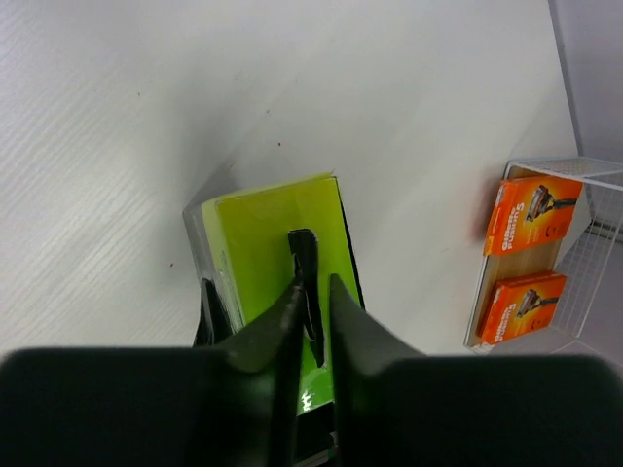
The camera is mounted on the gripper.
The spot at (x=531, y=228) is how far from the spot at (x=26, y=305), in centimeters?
Approx. 57.2 cm.
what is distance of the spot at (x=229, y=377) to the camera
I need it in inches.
Approx. 1.7 in.
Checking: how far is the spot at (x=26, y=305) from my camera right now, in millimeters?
Approx. 274 mm.
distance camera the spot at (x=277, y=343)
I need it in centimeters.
Approx. 8.1 cm.
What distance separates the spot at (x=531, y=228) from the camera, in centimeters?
Approx. 52.7 cm.
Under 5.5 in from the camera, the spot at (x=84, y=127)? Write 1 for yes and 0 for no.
0
